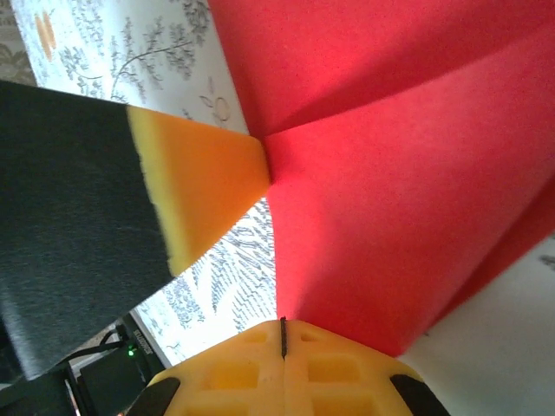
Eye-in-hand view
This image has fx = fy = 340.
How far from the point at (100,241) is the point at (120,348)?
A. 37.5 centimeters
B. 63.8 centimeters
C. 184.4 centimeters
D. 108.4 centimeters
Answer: A.
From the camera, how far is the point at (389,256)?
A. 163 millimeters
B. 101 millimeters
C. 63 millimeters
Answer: C.
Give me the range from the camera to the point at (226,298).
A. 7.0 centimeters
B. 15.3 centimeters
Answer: B.
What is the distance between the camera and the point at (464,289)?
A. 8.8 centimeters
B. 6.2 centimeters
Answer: B.
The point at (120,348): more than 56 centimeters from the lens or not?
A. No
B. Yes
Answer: A.
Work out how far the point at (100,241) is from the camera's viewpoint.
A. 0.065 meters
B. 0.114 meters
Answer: A.
